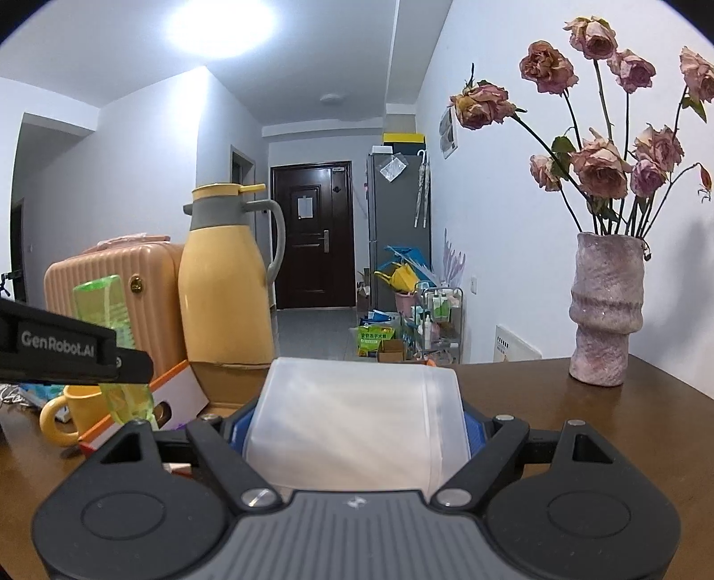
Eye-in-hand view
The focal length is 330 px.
Pixel (189, 173) is at a depth of 2.32 m.
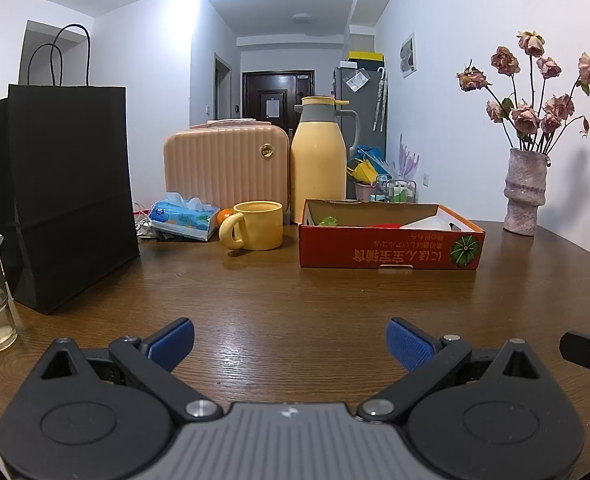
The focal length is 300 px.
Pixel (205, 38) is at a depth of 2.77 m.
